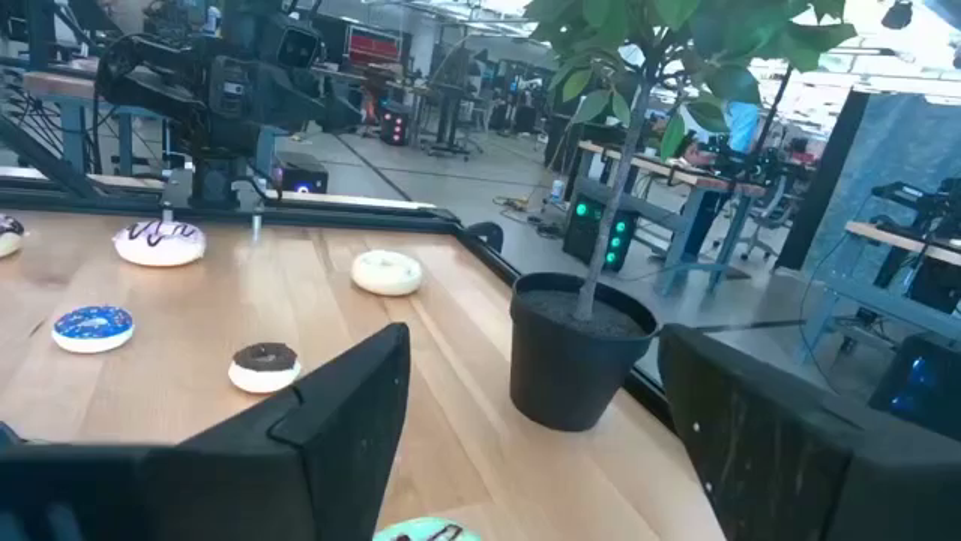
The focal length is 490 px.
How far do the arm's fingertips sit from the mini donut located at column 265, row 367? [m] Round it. 0.32 m
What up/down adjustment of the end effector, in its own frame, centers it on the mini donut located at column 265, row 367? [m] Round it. down 0.14 m
